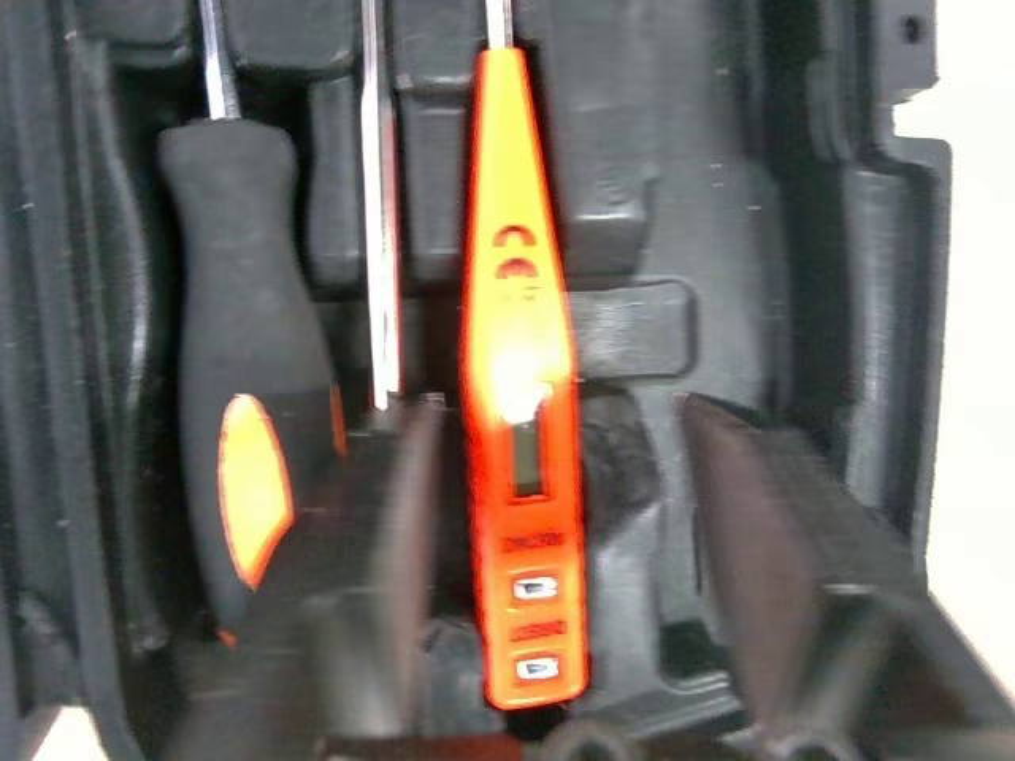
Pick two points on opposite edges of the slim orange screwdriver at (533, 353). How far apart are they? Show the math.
Real size ≈ 1.7 cm
Edges: (461, 356), (574, 352)
Apparent size = sqrt((574 - 461)^2 + (356 - 352)^2) = 113 px
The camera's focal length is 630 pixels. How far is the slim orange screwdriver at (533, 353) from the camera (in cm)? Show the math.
Depth = focal length * real size / apparent size = 630 * 1.7 / 113 = 9.5 cm
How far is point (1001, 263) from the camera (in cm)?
14.7
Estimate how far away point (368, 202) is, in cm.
9.5
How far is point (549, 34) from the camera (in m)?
0.097
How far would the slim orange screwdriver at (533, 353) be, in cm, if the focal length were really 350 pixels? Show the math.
Depth = focal length * real size / apparent size = 350 * 1.7 / 113 = 5.3 cm
